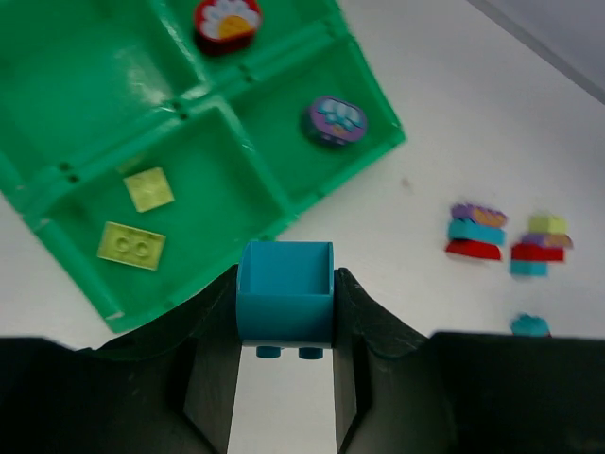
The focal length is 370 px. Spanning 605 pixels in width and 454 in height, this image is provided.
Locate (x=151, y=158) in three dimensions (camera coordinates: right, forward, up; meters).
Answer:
(-0.123, 0.307, 0.062)

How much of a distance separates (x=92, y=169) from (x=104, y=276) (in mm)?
93

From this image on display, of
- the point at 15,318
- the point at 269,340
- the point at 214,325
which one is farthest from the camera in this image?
the point at 15,318

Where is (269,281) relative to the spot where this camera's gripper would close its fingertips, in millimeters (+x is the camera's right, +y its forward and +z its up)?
(-5, -17, -1)

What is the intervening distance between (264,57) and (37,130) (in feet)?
0.658

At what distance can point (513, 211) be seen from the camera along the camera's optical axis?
0.501m

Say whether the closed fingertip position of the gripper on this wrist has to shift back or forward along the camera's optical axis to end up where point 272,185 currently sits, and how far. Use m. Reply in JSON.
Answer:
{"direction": "forward", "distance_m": 0.149}

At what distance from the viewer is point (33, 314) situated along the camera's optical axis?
31.1cm

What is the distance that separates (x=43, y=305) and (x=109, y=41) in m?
0.238

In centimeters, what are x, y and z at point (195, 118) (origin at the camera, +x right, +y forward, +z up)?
(-7.8, 27.7, 8.5)

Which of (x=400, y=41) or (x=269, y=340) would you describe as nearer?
(x=269, y=340)

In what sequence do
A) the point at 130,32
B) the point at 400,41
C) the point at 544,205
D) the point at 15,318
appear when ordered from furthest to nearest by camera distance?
the point at 544,205 > the point at 400,41 > the point at 130,32 > the point at 15,318

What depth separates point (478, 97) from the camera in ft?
1.572

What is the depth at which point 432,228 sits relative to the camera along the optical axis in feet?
1.488

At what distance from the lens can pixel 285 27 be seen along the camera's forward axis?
38.2 centimetres

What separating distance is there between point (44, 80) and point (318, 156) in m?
0.255

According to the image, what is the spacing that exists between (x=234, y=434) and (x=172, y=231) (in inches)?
8.43

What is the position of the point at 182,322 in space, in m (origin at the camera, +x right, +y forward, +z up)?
(-0.028, 0.089, -0.022)

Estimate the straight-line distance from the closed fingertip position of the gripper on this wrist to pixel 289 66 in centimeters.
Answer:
22.2

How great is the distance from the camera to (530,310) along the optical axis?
0.513 metres

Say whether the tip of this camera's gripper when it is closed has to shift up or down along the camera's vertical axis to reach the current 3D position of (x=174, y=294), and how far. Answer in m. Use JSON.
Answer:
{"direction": "down", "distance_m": 0.031}

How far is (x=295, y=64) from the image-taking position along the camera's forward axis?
31.1 centimetres

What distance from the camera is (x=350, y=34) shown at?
1.108 feet

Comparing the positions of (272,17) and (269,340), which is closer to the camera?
(269,340)

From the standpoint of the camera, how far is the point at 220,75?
11.24 inches

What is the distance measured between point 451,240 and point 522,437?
0.464 m
